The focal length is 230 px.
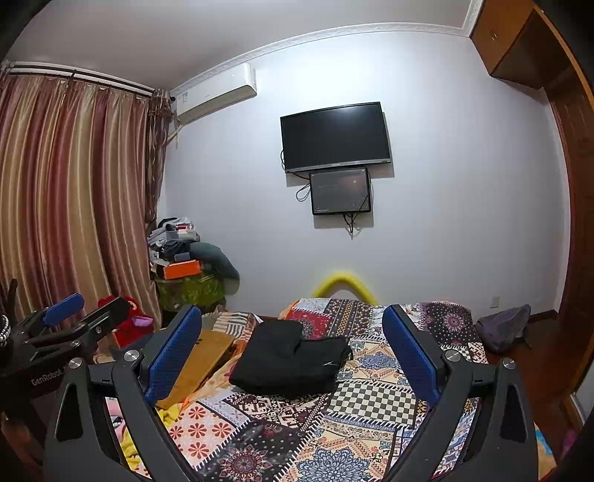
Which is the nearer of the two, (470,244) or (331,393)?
(331,393)

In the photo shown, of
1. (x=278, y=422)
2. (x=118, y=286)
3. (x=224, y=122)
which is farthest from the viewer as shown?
(x=224, y=122)

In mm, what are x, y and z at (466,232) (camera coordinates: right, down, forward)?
(1224, -89, 1235)

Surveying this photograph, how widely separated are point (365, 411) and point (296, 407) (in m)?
0.16

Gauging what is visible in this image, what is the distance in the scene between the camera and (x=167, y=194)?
2.09m

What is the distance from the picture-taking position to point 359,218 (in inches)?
59.12

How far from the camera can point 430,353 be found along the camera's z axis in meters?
0.08

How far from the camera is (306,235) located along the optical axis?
5.425ft

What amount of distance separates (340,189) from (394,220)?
1.385 feet

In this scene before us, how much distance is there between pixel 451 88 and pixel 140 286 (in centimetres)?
286.2

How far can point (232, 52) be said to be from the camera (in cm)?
148.9

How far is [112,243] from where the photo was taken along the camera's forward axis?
4.555 feet

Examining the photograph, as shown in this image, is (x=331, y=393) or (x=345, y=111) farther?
(x=345, y=111)

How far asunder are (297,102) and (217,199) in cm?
104.0

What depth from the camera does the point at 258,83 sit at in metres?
1.57

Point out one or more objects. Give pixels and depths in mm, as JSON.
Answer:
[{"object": "yellow tube", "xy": [346, 279], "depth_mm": 1567}, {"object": "garment", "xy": [290, 362], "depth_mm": 502}]

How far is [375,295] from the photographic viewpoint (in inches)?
60.79

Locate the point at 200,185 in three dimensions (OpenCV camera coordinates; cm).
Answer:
(-81.0, -54.5, 192.1)
